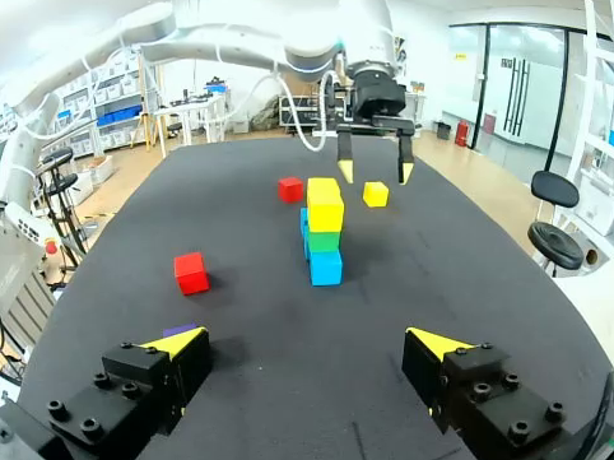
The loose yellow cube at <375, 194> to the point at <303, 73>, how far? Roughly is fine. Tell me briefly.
Estimated: 28 centimetres.
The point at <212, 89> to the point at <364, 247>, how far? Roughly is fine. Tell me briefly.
Estimated: 329 centimetres.
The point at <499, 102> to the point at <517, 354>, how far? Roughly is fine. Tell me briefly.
Estimated: 450 centimetres.
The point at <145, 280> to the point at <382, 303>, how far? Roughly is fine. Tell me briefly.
Estimated: 27 centimetres.
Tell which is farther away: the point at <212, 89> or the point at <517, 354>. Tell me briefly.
The point at <212, 89>, I'd say.
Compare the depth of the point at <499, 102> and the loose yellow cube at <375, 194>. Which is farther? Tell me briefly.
The point at <499, 102> is the more distant one.
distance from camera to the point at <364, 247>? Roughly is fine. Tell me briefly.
Somewhere near 34 centimetres.
